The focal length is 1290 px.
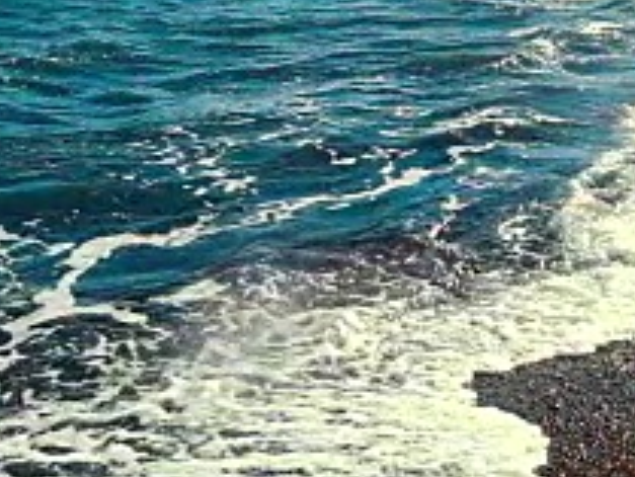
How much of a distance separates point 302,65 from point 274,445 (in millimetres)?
17339

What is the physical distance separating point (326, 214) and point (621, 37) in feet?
44.7

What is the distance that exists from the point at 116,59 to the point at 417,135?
9.80m

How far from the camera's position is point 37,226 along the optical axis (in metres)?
18.7

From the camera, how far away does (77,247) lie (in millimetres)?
17760

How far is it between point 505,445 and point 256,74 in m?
17.3

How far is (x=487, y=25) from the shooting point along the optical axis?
3174cm

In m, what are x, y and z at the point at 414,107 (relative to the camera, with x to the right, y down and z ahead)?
(1.82, -2.46, 24.35)

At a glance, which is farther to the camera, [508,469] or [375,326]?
[375,326]

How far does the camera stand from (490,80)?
2600 cm

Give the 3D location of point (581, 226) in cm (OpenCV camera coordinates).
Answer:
(349, -15, 1695)

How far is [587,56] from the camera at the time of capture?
27550mm

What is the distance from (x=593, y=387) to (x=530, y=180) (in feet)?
23.0

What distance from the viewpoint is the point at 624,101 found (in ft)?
76.9

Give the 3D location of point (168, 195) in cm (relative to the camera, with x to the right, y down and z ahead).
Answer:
(-214, -64, 1961)

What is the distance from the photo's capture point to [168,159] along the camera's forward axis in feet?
70.5

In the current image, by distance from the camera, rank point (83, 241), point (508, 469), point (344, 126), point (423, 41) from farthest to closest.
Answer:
point (423, 41) → point (344, 126) → point (83, 241) → point (508, 469)

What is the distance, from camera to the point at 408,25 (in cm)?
3235

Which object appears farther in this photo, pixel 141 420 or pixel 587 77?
pixel 587 77

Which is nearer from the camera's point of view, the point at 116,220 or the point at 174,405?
the point at 174,405

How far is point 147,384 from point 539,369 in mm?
3907

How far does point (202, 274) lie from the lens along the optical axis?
16.4 m

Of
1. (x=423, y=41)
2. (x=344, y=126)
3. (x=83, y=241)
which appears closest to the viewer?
(x=83, y=241)
